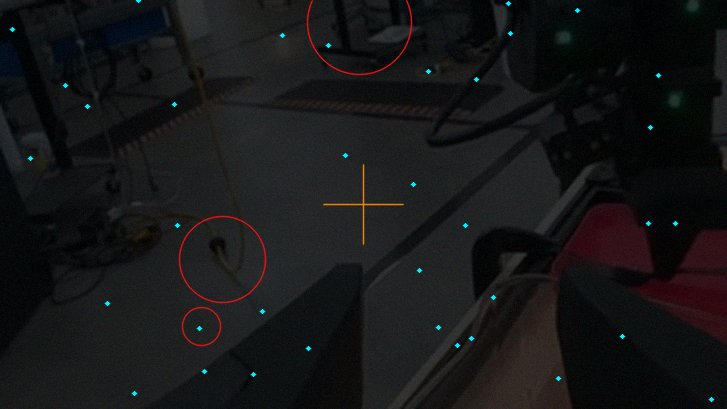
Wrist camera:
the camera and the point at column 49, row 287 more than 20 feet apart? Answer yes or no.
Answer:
no
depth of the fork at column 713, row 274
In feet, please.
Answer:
1.8 feet
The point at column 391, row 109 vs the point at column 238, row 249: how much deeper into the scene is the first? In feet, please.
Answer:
3.6 feet
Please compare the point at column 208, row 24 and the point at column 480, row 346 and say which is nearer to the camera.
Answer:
the point at column 480, row 346
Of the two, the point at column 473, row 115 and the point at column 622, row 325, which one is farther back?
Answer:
the point at column 473, row 115
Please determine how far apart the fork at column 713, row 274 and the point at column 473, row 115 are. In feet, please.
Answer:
9.5 feet
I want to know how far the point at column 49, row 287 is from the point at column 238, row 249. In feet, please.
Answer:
2.2 feet
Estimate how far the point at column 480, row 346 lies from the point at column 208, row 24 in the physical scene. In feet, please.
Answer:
19.5 feet
